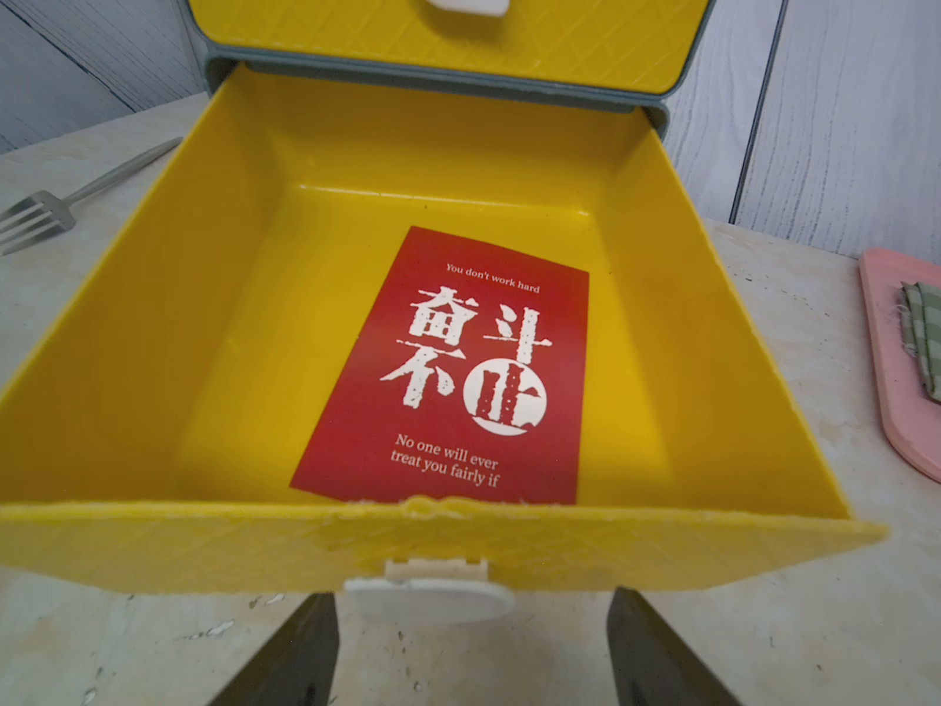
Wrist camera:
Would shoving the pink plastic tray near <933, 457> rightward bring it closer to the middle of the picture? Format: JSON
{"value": "no"}
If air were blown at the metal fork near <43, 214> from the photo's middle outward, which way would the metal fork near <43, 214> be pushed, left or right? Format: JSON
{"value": "left"}
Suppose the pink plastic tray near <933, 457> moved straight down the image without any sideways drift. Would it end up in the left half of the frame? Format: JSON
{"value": "no"}
